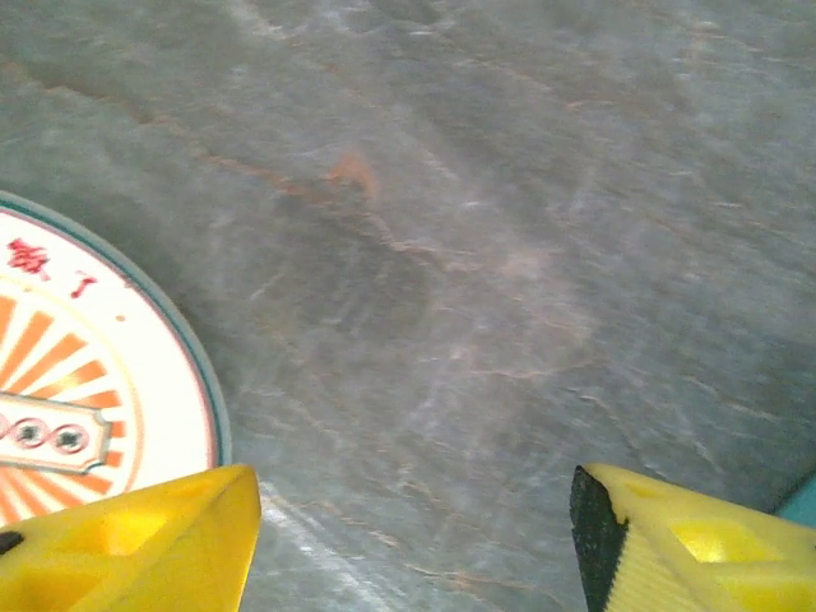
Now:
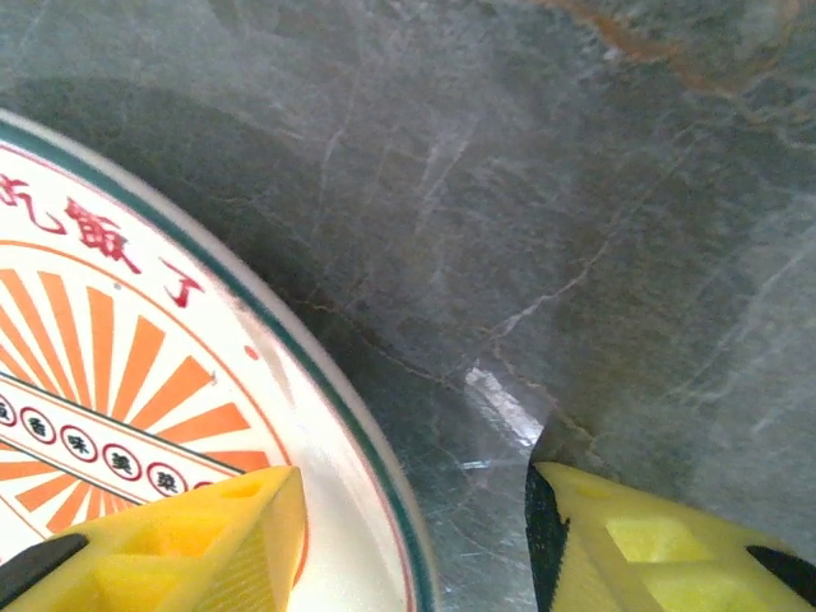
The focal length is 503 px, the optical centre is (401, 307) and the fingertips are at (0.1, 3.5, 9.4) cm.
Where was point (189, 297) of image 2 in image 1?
[84, 290]
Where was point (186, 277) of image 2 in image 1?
[88, 276]
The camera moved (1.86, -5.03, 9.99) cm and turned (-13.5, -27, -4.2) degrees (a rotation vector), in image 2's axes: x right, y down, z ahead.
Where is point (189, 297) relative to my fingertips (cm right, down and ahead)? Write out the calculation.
In image 1: (84, 290)
Lens distortion: small
Without the rotation = (84, 290) rotated by (13.5, 27, 4.2) degrees = (356, 166)
Parallax in x = 356 − 189 = 167 px
Pixels from centre = 356 − 401 = -45 px
Depth = (focal length × move right − pixels from centre × move ahead) ÷ parallax = (503 × 1.86 − (-45) × 9.99) ÷ 167 = (935.58 − (-449.55)) ÷ 167 = 1385.13 ÷ 167 = 8.3 cm
Right of the camera = (x − centre x) × depth ÷ focal length = (189 − 401) × 8.3 ÷ 503 = -3.5 cm
Down from the camera = (y − centre y) × depth ÷ focal length = (297 − 307) × 8.3 ÷ 503 = -0.2 cm
Offset = (right, down, depth) − fingertips = (-3.5, -0.2, 8.3) − (0.1, 3.5, 9.4) = (-3.6, -3.7, -1.1) cm
Would the fingertips close on that exact spot? no
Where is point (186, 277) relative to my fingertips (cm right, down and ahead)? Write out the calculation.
In image 1: (88, 276)
Lens distortion: small
Without the rotation = (88, 276) rotated by (13.5, 27, 4.2) degrees = (359, 153)
Parallax in x = 359 − 186 = 173 px
Pixels from centre = 359 − 401 = -42 px
Depth = (focal length × move right − pixels from centre × move ahead) ÷ parallax = (503 × 1.86 − (-42) × 9.99) ÷ 173 = (935.58 − (-419.58)) ÷ 173 = 1355.16 ÷ 173 = 7.8 cm
Right of the camera = (x − centre x) × depth ÷ focal length = (186 − 401) × 7.8 ÷ 503 = -3.3 cm
Down from the camera = (y − centre y) × depth ÷ focal length = (277 − 307) × 7.8 ÷ 503 = -0.5 cm
Offset = (right, down, depth) − fingertips = (-3.3, -0.5, 7.8) − (0.1, 3.5, 9.4) = (-3.4, -4.0, -1.6) cm
Would the fingertips close on that exact spot? no
